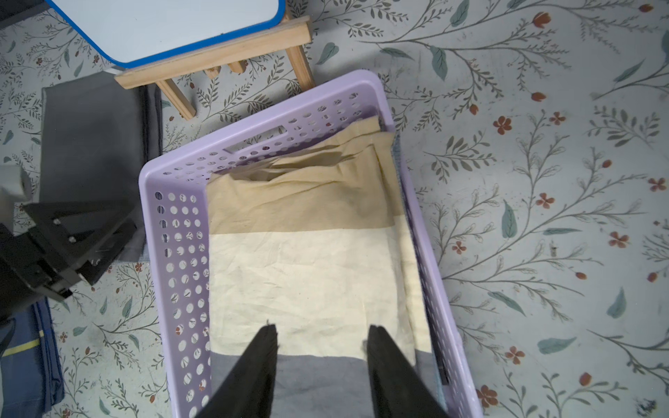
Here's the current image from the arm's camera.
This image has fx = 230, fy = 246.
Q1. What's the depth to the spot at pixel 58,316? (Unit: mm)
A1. ~372 millimetres

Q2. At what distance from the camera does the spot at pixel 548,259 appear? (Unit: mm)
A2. ~225 millimetres

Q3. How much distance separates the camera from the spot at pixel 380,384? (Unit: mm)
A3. ~75 millimetres

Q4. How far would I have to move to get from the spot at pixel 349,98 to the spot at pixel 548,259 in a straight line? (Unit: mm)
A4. ~238 millimetres

